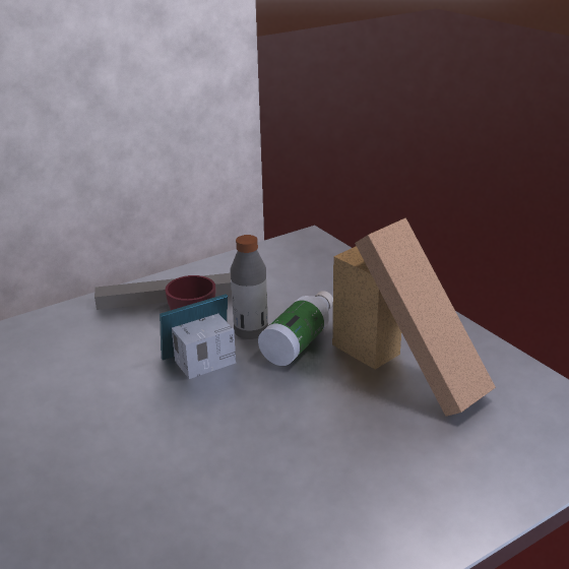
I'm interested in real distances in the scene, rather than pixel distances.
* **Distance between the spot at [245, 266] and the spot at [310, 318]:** 11 centimetres
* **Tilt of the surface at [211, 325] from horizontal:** 0 deg
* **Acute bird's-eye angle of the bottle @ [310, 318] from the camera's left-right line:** 60 deg
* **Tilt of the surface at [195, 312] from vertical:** 10 deg
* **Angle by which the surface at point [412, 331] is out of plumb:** 1 deg
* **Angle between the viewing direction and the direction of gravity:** 60 deg
